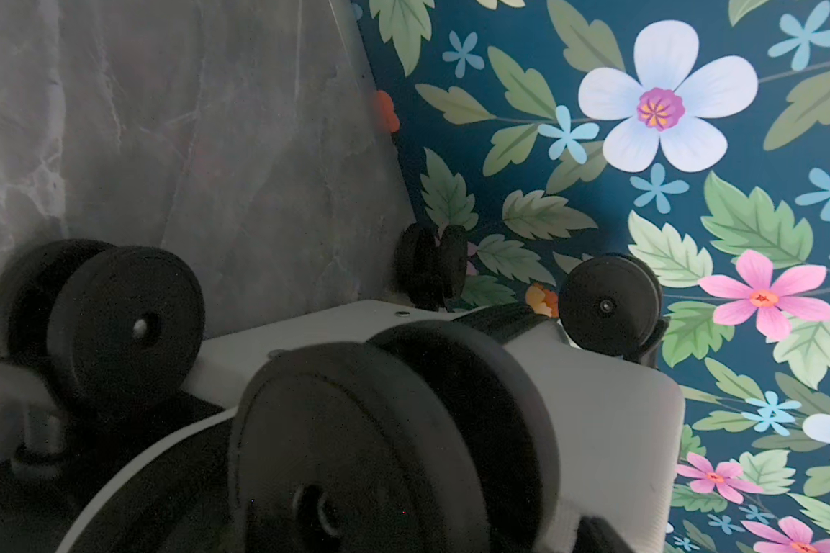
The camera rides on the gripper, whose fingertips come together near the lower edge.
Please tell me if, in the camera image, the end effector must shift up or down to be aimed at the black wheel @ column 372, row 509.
up
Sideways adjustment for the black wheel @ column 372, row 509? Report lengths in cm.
0.6 left
